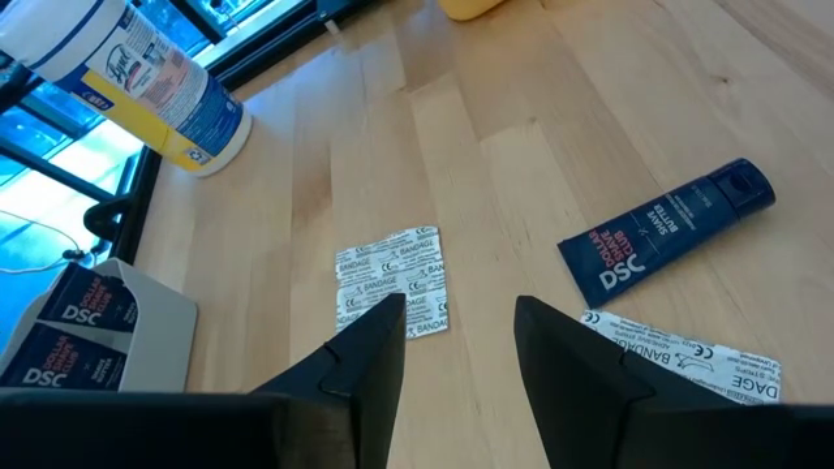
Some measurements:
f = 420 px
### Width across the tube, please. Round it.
Around 3 centimeters

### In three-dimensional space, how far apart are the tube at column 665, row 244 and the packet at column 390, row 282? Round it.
Around 18 centimeters

